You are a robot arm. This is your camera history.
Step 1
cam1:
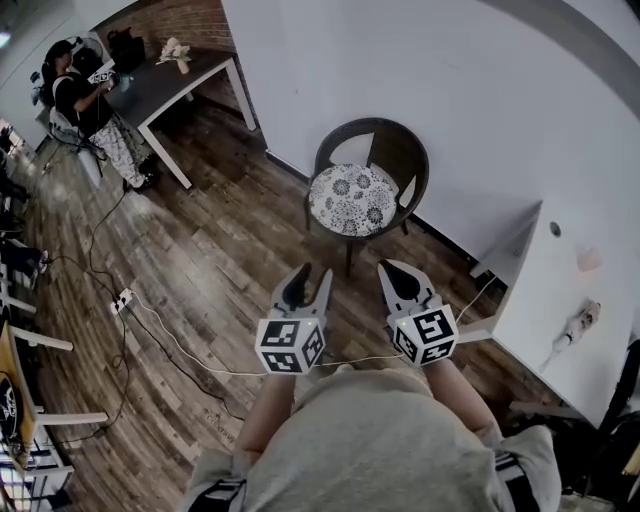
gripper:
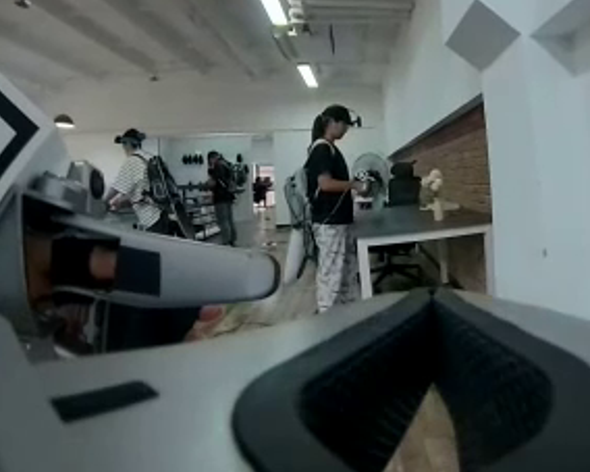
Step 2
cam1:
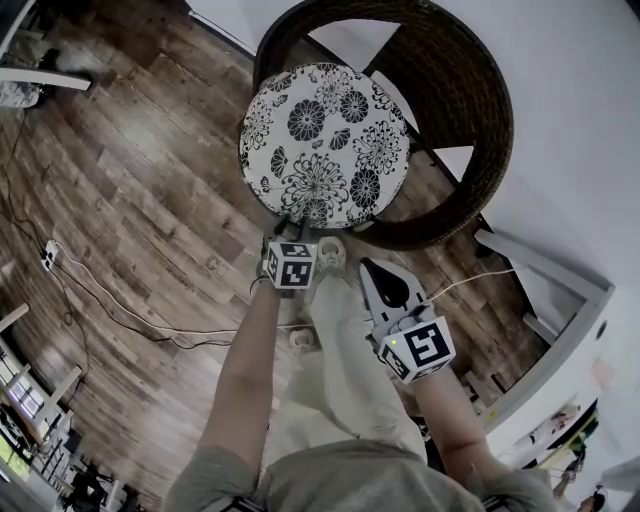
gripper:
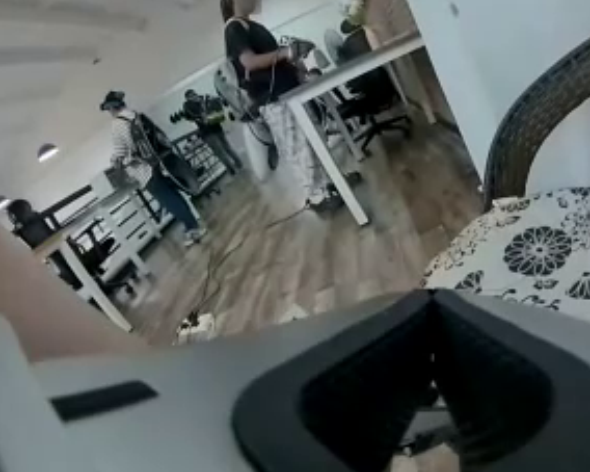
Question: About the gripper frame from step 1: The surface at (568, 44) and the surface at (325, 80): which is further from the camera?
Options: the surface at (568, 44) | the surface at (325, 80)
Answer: the surface at (325, 80)

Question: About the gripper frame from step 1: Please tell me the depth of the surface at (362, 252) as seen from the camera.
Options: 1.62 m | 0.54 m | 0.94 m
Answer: 1.62 m

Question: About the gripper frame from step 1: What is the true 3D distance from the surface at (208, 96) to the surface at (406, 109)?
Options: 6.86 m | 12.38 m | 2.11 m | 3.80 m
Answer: 3.80 m

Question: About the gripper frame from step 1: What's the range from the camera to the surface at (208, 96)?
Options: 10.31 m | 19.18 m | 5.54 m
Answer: 5.54 m

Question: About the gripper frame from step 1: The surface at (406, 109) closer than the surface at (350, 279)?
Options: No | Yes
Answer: No

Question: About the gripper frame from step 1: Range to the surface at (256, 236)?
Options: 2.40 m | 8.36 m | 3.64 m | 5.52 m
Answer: 5.52 m

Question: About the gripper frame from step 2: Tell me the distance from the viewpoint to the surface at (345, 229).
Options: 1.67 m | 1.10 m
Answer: 1.67 m

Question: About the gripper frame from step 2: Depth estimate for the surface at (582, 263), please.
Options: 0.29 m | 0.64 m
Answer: 0.29 m

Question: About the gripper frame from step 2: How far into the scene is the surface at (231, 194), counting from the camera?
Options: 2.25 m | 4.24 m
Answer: 4.24 m

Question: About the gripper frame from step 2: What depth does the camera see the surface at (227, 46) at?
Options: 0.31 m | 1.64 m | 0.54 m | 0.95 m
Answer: 1.64 m

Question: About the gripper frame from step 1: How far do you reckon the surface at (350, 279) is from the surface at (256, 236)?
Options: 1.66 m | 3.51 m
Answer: 3.51 m

